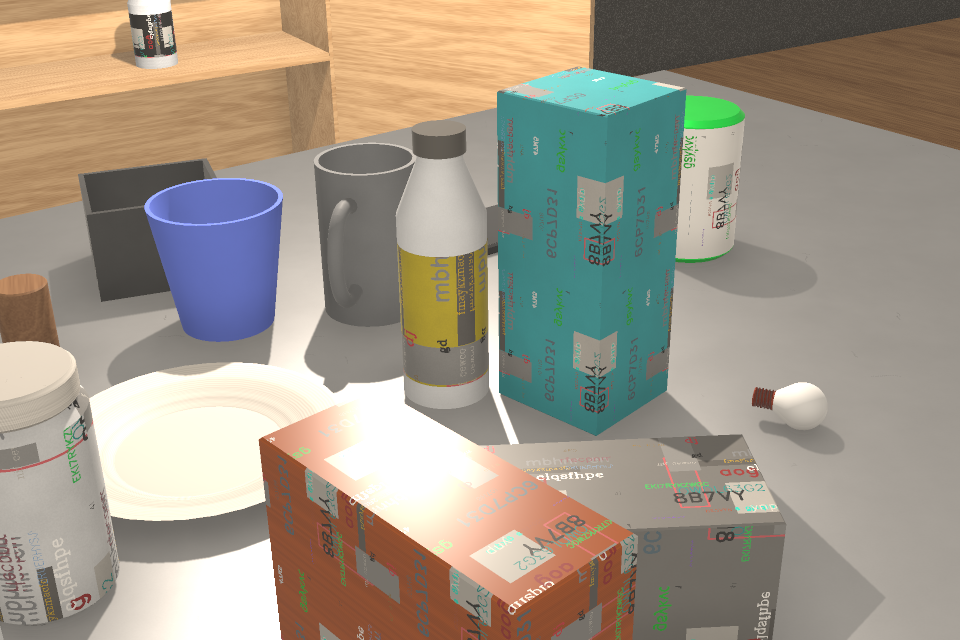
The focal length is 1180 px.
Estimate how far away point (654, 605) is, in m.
0.491
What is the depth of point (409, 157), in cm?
79.2
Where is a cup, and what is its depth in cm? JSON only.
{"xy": [220, 256], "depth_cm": 74.3}
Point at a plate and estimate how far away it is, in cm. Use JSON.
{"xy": [195, 436], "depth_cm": 66.5}
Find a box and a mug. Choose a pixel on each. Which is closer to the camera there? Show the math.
Box: at (587, 242), depth ≈ 62.1 cm
Mug: at (361, 230), depth ≈ 76.5 cm
Comparison: 62.1 < 76.5
Closer: box
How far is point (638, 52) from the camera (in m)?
4.233
